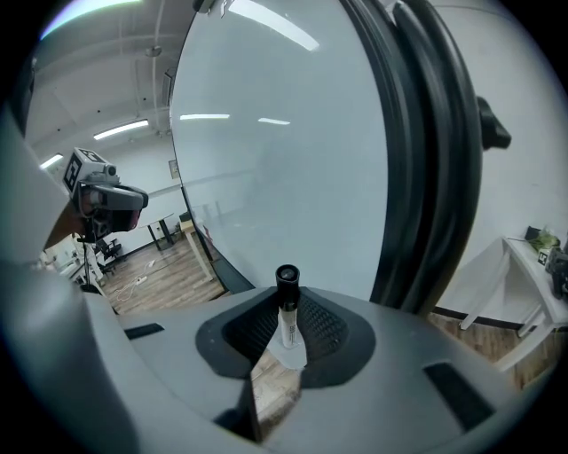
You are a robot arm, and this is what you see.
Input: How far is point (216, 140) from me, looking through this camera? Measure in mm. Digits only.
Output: 179
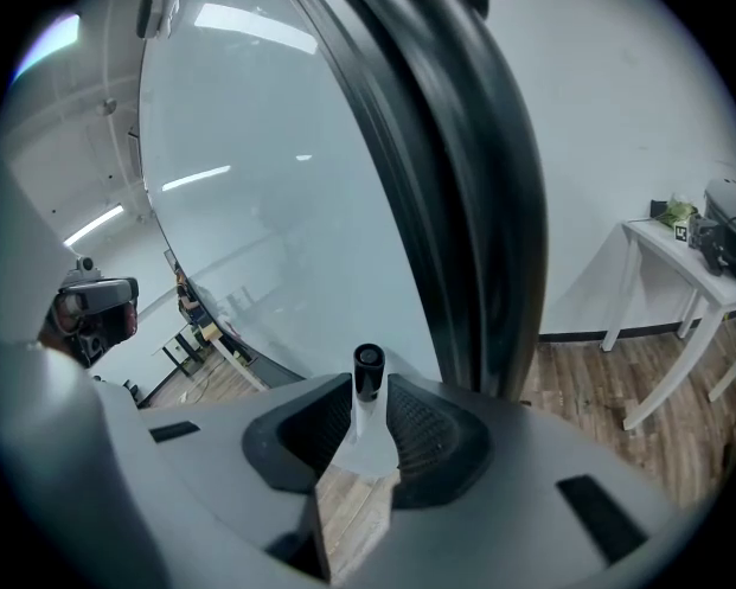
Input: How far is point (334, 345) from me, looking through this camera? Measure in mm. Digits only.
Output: 136
